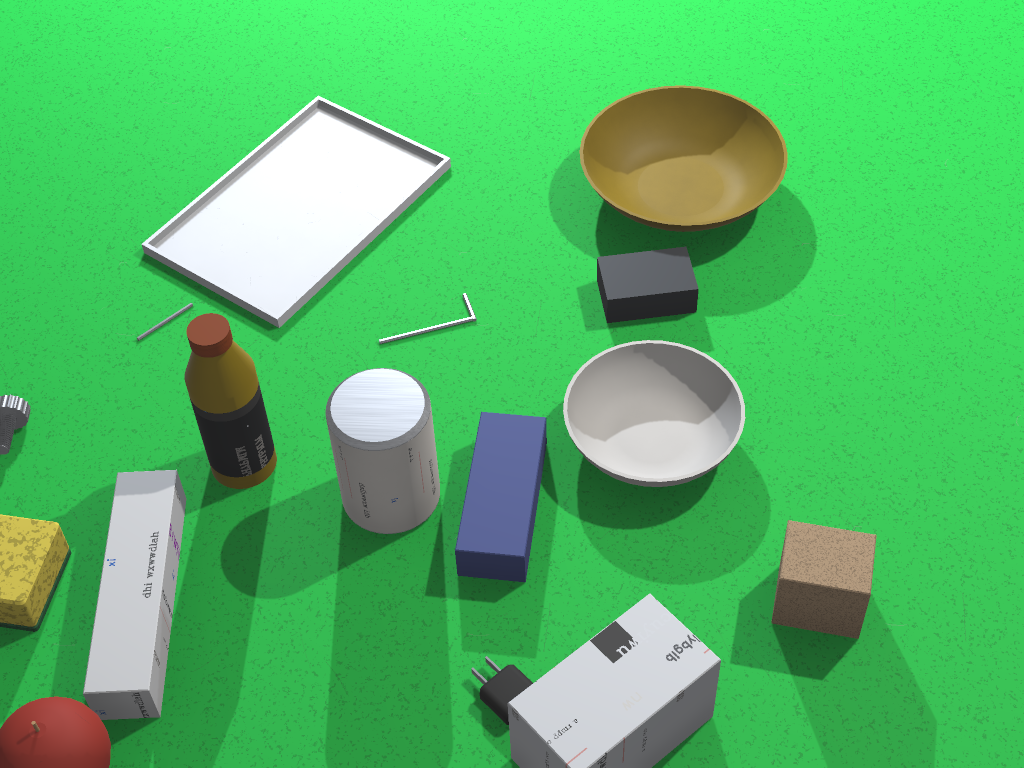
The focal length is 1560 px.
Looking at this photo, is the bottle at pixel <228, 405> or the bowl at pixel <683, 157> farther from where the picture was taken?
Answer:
bowl
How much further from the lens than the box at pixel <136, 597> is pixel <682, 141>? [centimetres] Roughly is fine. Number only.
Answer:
33
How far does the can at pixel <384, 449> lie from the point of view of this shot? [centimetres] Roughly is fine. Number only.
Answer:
107
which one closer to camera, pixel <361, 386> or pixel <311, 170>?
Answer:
pixel <361, 386>
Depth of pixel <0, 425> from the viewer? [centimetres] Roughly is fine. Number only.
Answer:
121
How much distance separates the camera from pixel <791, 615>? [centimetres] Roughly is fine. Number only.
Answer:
108
